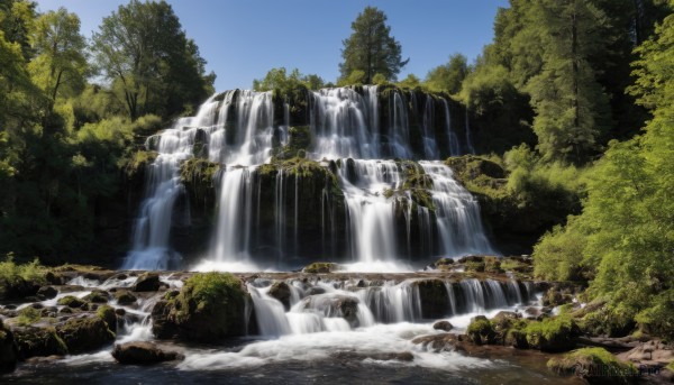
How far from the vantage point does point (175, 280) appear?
19.4 meters

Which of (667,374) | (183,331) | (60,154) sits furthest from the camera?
(60,154)

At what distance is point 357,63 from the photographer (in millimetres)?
59969

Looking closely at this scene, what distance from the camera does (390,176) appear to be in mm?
31406

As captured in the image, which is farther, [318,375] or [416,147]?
[416,147]

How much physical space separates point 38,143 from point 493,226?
95.3ft

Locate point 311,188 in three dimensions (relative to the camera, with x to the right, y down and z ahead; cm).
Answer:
(-159, -28, 2819)

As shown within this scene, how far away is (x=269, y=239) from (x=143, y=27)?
33.9 m

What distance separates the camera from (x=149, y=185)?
101 ft

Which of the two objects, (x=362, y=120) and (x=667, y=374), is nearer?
(x=667, y=374)

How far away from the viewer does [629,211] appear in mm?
11297

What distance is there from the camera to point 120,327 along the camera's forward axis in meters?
14.2

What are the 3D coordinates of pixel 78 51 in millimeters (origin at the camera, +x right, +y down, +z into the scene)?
(-19510, -10665, 33781)

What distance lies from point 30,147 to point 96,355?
1980 centimetres

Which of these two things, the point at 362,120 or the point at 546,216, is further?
the point at 362,120

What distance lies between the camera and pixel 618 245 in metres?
10.9

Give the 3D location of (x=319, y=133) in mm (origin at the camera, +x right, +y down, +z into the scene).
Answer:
(-1528, -5225, 39344)

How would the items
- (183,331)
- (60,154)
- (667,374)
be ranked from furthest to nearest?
(60,154) → (183,331) → (667,374)

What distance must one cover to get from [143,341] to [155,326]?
983 mm

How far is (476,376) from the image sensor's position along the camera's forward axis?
1077 cm

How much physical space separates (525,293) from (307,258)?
13.7 m

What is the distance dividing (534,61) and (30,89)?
42186mm

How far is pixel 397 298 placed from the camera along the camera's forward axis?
17.2 metres
